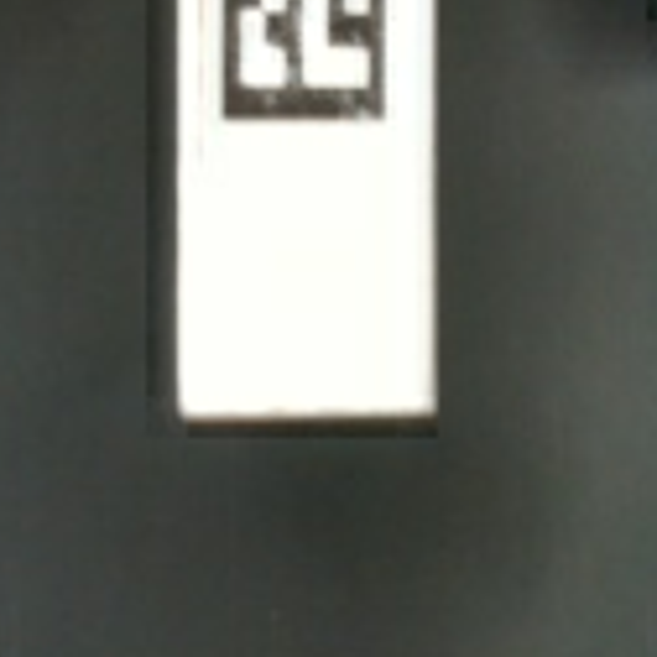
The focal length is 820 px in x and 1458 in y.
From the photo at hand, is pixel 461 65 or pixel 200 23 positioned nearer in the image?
pixel 200 23

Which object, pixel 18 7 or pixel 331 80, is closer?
pixel 331 80

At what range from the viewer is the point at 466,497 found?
0.13 meters

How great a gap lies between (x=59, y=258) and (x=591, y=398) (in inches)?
3.29

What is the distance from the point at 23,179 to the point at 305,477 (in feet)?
0.16

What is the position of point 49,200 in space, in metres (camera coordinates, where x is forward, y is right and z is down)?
(0.121, -0.042, -0.011)

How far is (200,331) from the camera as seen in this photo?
0.10 m

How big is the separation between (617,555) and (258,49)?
0.08m

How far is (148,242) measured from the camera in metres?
0.12

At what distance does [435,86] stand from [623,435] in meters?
0.04

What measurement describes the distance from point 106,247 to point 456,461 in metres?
0.06

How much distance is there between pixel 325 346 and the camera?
9.8cm

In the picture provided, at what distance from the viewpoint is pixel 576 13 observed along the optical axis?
13.1 cm

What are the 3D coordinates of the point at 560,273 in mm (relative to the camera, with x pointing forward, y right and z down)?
(133, 37, -5)

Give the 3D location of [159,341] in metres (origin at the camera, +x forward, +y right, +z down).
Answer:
(0.124, -0.026, 0.001)

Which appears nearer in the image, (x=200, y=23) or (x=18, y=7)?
(x=200, y=23)

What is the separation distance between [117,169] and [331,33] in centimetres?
4.2

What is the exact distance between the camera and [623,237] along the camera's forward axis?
5.27 inches

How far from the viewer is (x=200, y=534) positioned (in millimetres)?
126

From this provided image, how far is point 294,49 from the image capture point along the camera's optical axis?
96 millimetres

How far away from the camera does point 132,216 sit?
12.3cm
